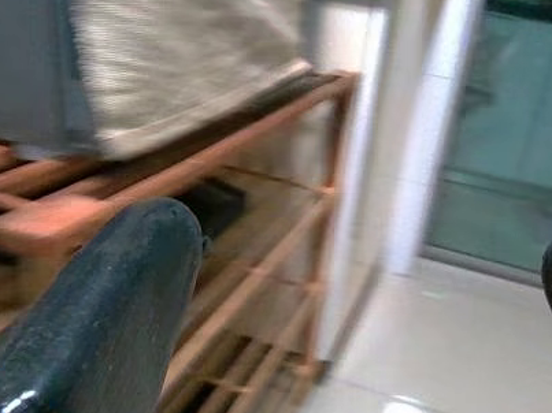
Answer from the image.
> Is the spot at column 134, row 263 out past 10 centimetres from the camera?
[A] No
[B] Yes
[A]
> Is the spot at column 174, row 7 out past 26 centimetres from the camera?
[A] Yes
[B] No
[A]
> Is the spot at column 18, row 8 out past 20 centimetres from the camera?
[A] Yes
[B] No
[A]
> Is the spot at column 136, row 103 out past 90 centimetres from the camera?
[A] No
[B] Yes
[A]
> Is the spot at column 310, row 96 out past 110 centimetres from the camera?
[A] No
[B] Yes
[A]
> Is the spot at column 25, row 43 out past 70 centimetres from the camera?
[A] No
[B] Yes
[A]
